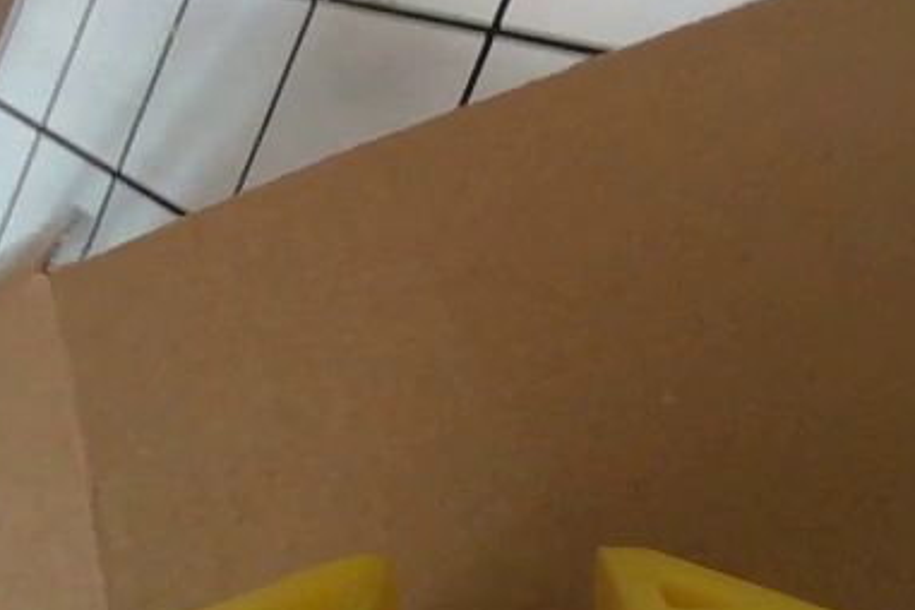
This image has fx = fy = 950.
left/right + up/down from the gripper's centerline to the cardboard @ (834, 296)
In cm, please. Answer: 4.3 right, 1.5 up
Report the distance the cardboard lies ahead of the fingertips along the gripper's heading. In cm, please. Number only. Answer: 3.5
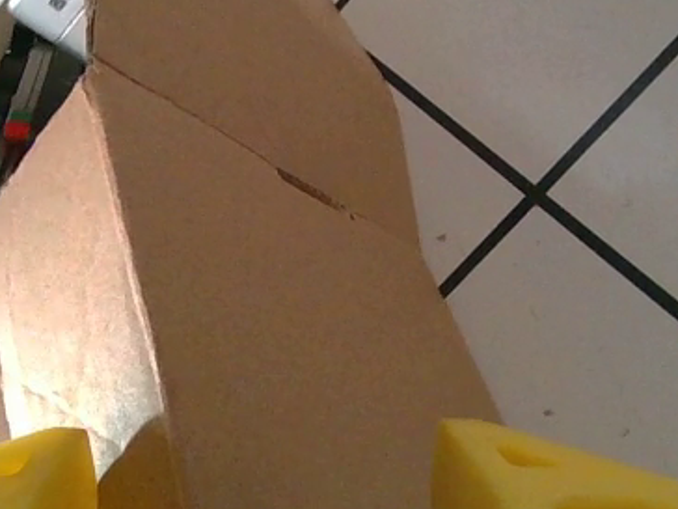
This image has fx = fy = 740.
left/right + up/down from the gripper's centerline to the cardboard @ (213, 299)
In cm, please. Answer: 0.6 left, 1.4 up
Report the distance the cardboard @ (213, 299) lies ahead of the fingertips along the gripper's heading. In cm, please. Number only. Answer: 1.5
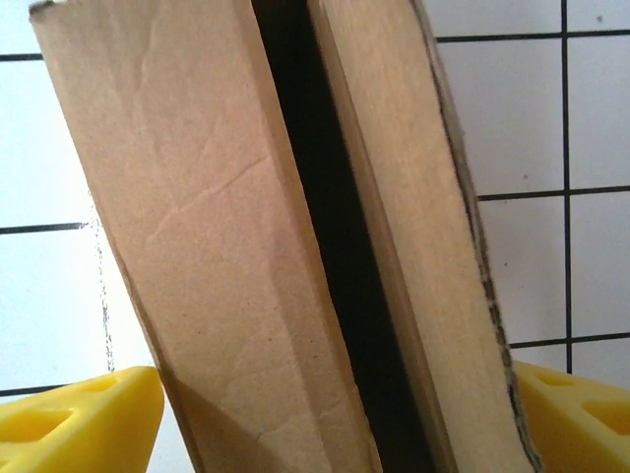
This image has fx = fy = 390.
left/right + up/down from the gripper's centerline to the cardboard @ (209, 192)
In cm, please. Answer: 2.4 left, 4.6 up
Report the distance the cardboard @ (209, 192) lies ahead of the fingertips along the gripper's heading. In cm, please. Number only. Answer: 0.7
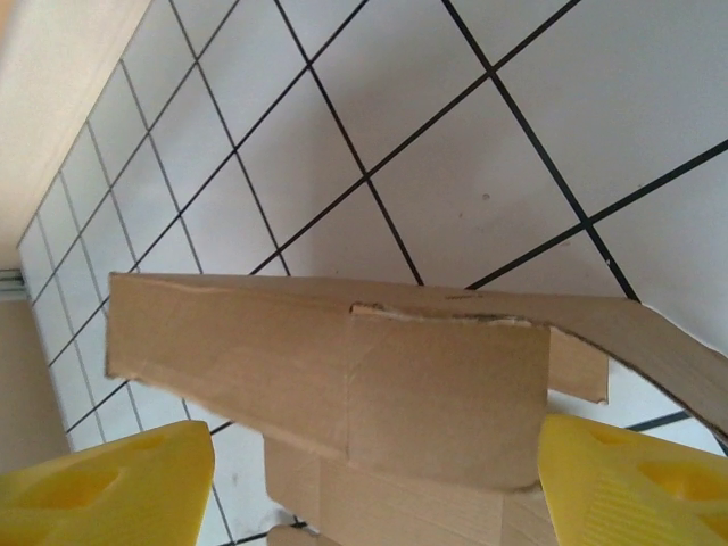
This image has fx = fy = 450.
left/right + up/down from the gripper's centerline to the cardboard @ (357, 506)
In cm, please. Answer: 0.7 left, 21.9 down
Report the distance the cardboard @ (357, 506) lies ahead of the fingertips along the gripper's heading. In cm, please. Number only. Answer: 14.6
